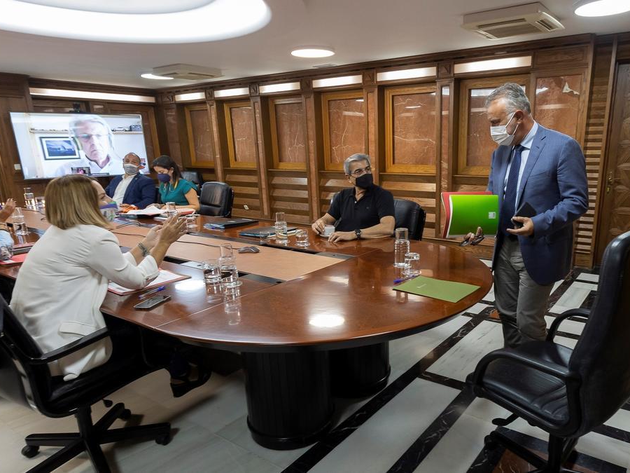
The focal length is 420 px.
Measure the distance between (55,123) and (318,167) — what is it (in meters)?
3.70

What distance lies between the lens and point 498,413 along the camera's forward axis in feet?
6.78

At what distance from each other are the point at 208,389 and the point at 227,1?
2.96 m

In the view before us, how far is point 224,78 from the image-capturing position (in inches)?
248

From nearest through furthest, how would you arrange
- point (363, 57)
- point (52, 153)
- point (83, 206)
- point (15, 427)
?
1. point (83, 206)
2. point (15, 427)
3. point (363, 57)
4. point (52, 153)

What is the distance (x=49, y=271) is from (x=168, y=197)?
276 centimetres

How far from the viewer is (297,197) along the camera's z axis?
6.46m

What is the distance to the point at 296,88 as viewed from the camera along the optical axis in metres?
5.93

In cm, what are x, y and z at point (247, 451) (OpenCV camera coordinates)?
(-30, 97, 190)

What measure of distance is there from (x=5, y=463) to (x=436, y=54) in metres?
4.93

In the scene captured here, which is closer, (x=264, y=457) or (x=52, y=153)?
(x=264, y=457)

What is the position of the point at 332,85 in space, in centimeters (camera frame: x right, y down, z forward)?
(24, -200, 556)

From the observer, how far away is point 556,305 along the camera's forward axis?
11.0ft

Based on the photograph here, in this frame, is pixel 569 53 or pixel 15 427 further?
pixel 569 53

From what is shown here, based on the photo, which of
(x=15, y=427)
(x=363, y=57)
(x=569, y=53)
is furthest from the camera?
(x=363, y=57)

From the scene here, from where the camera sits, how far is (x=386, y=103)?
536 centimetres

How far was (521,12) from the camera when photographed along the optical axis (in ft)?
9.51

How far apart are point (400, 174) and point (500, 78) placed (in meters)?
1.60

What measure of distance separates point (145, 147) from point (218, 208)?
3.85 meters

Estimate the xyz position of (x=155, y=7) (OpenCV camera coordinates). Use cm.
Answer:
(-133, -191, 355)

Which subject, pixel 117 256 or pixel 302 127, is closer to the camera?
pixel 117 256

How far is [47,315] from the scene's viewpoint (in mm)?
1642

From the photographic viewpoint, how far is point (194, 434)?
6.72 feet
